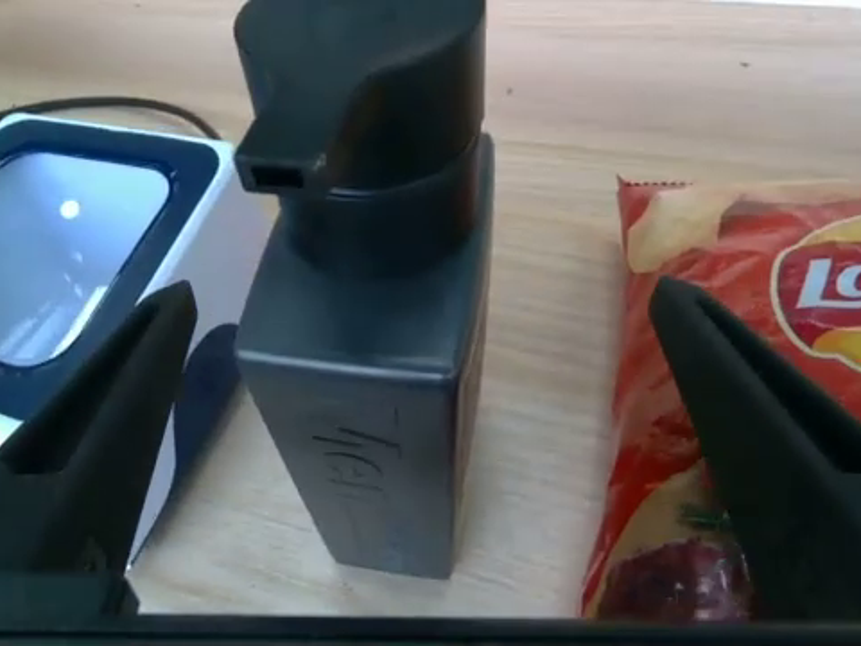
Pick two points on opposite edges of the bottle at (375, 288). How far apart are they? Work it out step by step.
Real span ≈ 3.6 cm
Edges: (252, 288), (487, 288)
Span in the image = 487 - 252 = 235 px
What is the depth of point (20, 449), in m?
0.076
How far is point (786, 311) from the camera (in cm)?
15.0
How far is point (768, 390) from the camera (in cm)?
8.6
